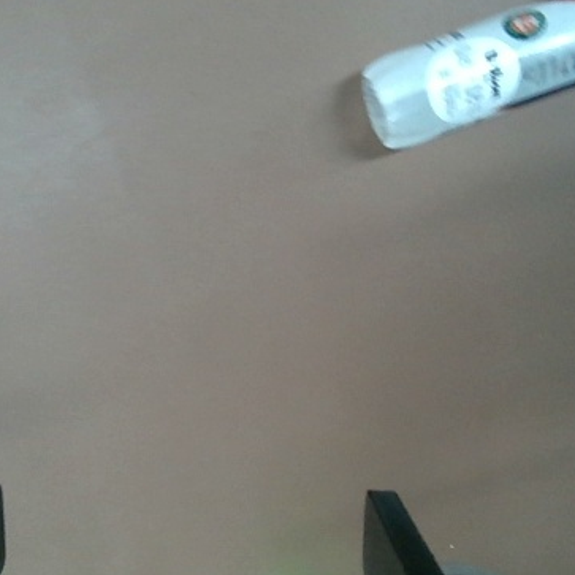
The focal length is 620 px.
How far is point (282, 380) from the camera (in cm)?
61.3
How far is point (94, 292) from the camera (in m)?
0.595
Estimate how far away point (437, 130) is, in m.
0.488
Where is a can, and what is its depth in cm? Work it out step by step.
Position in the image: (428, 89)
Endpoints: (500, 14), (531, 99)
Apparent size = √((531 − 500)² + (99 − 14)²) = 90 px
Real size ≈ 6.9 cm
Distance from the camera = focal length × real size ÷ apparent size = 620 × 6.9 ÷ 90 = 47.5 cm
